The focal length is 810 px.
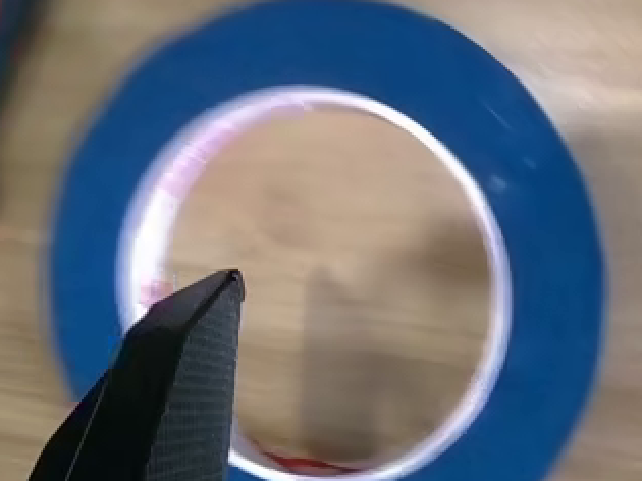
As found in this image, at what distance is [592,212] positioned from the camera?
16.5 centimetres

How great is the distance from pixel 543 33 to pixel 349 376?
3.48 inches

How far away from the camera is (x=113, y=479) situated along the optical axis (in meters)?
0.082

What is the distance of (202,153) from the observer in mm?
191

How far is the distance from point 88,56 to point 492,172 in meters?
0.097

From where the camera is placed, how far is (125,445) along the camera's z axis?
0.087 m

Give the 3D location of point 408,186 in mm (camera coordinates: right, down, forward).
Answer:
(20, -12, 181)

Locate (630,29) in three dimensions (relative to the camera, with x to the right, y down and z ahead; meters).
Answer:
(0.066, -0.045, 0.163)

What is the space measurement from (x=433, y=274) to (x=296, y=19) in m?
0.064

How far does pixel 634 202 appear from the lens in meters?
0.168

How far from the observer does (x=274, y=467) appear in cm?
18.9

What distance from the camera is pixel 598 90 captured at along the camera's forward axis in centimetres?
16.7

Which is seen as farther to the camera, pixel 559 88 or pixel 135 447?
pixel 559 88

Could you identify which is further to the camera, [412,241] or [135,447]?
[412,241]

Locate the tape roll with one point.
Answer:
(331, 282)

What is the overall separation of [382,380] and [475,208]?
45 millimetres

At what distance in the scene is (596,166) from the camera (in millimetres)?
169
